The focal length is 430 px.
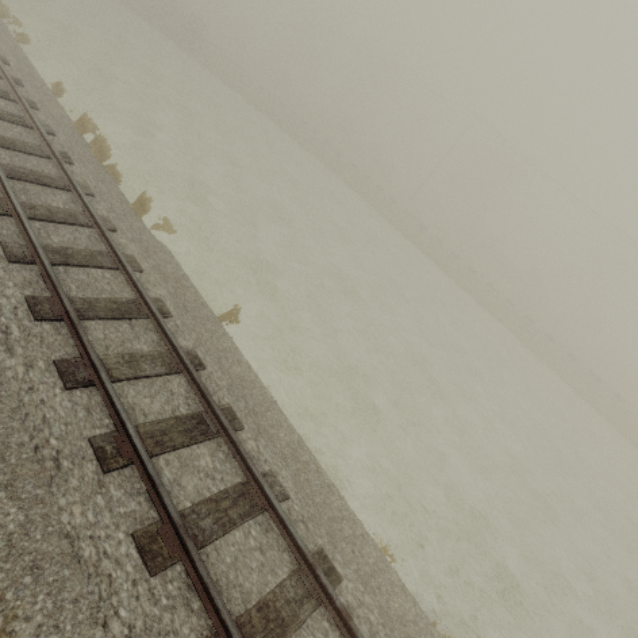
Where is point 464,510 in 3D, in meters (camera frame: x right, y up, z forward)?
(3.98, -5.19, 11.96)

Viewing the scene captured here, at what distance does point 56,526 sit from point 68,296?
394cm

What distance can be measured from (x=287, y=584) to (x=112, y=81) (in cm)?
2562

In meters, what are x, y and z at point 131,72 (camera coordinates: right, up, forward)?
(-11.41, 15.12, 26.02)

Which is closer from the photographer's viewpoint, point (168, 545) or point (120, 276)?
point (168, 545)

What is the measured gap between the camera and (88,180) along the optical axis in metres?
11.0

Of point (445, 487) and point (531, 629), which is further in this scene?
point (445, 487)

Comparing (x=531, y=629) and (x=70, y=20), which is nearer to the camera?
(x=531, y=629)

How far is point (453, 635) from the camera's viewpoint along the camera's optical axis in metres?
8.54

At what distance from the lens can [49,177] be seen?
32.6 ft

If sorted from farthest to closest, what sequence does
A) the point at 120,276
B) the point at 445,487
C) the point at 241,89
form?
the point at 241,89 → the point at 445,487 → the point at 120,276

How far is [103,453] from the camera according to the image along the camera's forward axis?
5846 millimetres

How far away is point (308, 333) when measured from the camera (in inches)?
576

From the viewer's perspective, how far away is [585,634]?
10.8 m

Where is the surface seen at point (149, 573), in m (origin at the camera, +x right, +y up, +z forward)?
(-1.96, -2.93, 5.14)

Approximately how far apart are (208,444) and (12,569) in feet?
9.43

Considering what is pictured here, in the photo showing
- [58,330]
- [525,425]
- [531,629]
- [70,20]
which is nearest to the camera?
[58,330]

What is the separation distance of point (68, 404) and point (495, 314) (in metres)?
30.9

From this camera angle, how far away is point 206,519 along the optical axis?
6.01m

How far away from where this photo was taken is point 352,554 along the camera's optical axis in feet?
23.9

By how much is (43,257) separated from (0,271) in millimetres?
686

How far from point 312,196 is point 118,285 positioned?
22110mm
